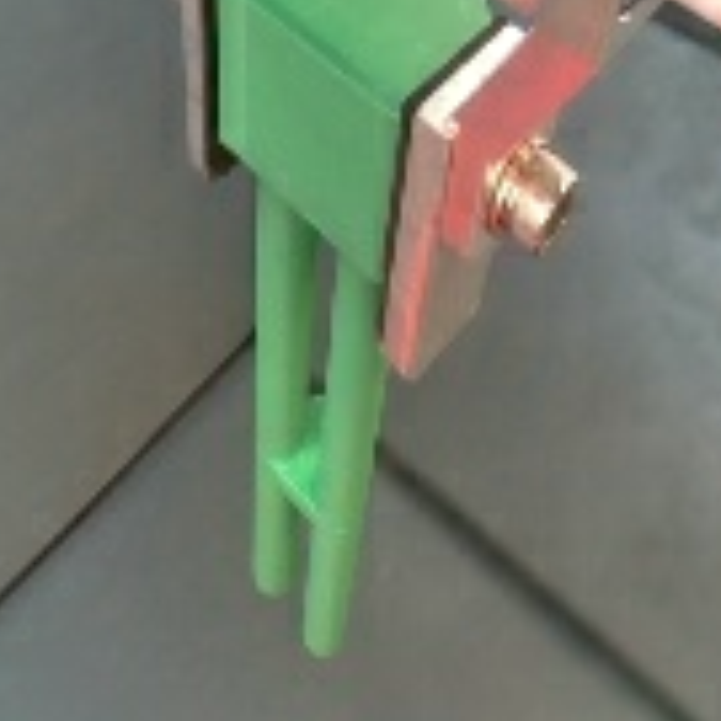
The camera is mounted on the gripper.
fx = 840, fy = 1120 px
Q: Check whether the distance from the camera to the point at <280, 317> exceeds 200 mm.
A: nope
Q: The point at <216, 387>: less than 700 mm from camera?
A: yep
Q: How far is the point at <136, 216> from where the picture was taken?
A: Approximately 444 mm.
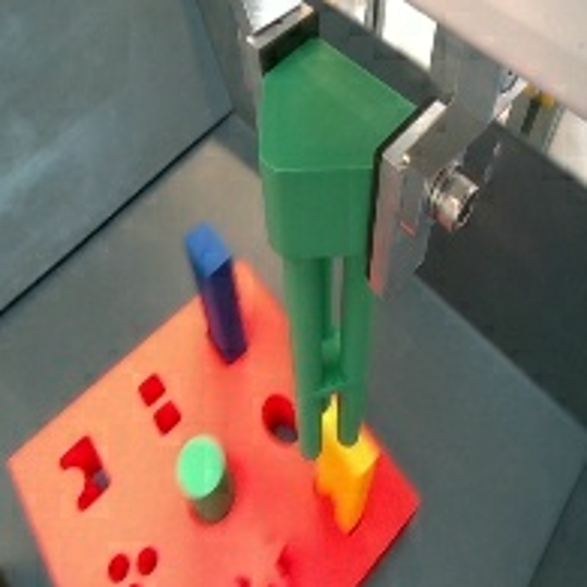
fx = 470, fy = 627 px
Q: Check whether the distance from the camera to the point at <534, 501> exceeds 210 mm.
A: yep
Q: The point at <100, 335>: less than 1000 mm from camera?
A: yep
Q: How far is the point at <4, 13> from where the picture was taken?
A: Approximately 489 mm.
